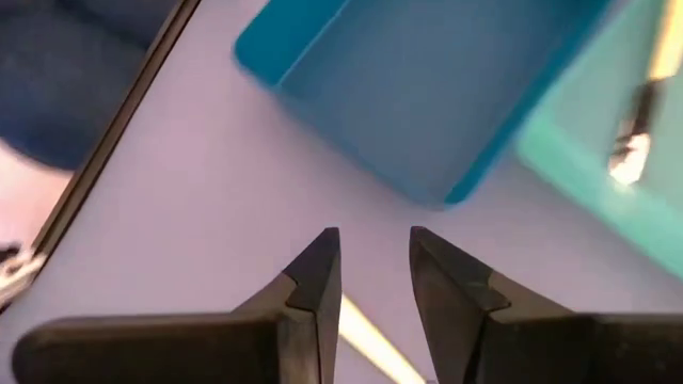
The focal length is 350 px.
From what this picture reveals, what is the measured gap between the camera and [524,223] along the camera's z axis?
25.8 cm

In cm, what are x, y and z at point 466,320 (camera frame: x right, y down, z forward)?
(2.5, 2.5, 6.8)

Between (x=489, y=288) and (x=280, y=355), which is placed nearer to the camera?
(x=280, y=355)

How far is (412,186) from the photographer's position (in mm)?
273

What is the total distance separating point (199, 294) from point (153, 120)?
164mm

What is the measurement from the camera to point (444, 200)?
26.6cm

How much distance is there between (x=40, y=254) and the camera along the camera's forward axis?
0.999 feet

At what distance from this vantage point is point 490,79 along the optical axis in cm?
28.1

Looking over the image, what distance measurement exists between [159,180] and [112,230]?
5.9 cm

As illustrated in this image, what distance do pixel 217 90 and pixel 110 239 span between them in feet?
0.53

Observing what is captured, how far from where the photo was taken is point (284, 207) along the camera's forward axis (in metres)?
0.28

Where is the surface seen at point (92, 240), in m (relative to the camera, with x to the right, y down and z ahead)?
(-0.219, 0.041, 0.301)

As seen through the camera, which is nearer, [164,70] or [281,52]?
[281,52]

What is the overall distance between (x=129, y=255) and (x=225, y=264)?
0.287 feet

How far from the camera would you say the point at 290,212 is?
0.28m

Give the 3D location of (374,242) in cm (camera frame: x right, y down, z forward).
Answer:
(2.5, 3.8, 26.9)

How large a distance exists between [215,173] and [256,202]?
0.152 feet

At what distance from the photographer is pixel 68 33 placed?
1.236 ft

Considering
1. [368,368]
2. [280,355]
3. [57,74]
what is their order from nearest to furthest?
[280,355], [368,368], [57,74]

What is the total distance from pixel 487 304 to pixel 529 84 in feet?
0.89

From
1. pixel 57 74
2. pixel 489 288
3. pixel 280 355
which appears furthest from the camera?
pixel 57 74

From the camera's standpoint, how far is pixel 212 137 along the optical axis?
303 millimetres

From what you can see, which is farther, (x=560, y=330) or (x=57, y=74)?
(x=57, y=74)
